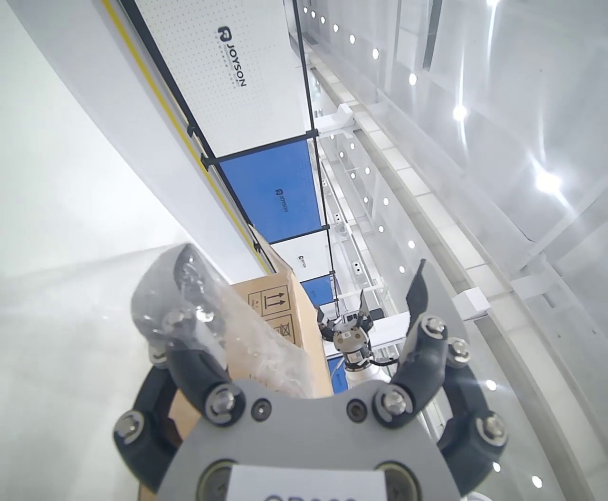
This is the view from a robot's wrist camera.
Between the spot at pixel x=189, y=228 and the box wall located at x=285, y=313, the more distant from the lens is the spot at pixel x=189, y=228.
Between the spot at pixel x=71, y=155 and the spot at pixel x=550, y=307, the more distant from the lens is the spot at pixel x=550, y=307.
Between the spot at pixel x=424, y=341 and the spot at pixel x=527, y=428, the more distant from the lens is the spot at pixel x=527, y=428.
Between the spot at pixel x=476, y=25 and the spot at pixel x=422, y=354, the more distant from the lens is the spot at pixel x=476, y=25.
